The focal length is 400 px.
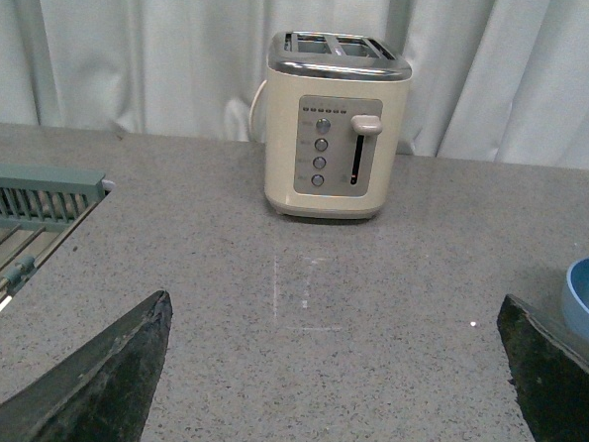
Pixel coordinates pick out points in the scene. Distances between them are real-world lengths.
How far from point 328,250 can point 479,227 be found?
21.4cm

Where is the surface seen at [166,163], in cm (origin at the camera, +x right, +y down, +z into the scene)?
(-20.0, -9.0, 62.2)

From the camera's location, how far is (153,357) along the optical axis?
88 millimetres

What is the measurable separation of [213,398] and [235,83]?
53.0 cm

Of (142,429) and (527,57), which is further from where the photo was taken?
(527,57)

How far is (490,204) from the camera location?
0.566 meters

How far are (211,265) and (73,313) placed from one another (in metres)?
0.132

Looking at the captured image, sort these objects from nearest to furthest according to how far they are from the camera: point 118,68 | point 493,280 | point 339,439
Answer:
1. point 339,439
2. point 493,280
3. point 118,68

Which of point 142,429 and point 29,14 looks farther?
point 29,14

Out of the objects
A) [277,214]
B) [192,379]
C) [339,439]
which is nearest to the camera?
[339,439]

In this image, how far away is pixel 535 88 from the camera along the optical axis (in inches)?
24.85

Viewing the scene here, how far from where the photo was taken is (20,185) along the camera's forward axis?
560 millimetres

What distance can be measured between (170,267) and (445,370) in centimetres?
27.5

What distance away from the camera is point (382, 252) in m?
0.449

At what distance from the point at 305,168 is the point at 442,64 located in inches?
13.59

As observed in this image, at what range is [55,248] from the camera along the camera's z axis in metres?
0.430

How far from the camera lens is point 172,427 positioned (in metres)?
0.259

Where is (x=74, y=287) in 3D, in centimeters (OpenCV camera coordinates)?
(-20.8, 6.3, 37.0)

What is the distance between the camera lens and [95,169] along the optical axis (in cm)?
59.1

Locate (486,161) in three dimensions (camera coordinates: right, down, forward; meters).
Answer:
(0.343, -0.107, 0.706)

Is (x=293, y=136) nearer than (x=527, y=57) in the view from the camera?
Yes

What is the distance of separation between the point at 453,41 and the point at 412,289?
0.423 meters

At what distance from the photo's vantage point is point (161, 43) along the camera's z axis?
631 millimetres
